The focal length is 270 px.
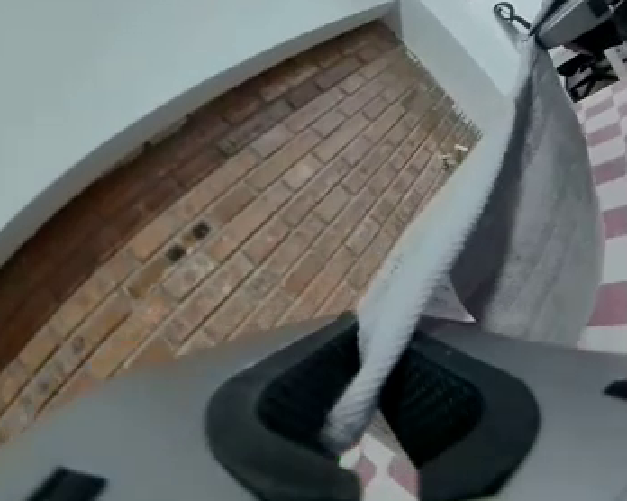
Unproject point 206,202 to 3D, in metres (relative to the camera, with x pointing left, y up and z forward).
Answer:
(0.245, 0.100, 0.607)

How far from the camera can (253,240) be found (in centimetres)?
63.8

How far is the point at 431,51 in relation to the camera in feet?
2.730

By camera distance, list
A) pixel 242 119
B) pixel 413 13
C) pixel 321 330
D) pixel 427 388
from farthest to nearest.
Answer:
pixel 413 13, pixel 242 119, pixel 321 330, pixel 427 388

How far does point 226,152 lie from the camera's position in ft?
2.058

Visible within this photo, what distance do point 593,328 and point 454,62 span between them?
1.051 meters

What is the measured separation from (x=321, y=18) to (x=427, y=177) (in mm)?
614

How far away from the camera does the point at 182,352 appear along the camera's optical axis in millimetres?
571

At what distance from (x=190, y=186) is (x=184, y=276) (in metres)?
0.198

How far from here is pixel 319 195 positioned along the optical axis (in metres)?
0.702

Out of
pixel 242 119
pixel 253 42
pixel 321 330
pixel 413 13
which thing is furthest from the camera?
pixel 413 13

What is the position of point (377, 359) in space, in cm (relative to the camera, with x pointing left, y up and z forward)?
(-2.1, -3.9, 9.5)

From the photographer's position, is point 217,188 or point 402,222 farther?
point 402,222

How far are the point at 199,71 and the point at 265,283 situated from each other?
1.603 ft

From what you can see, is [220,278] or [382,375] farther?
[220,278]

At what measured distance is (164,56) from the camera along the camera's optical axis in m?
0.456

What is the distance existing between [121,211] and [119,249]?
3.14 inches

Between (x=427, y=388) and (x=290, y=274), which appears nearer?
(x=427, y=388)

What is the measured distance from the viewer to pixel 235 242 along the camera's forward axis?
62.5 centimetres

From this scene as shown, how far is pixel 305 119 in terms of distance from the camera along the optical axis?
0.703 m

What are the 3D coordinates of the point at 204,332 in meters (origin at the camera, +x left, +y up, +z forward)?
(0.231, -0.180, 0.590)

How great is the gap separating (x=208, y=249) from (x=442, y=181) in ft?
2.498

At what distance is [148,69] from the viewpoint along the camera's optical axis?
0.444 meters
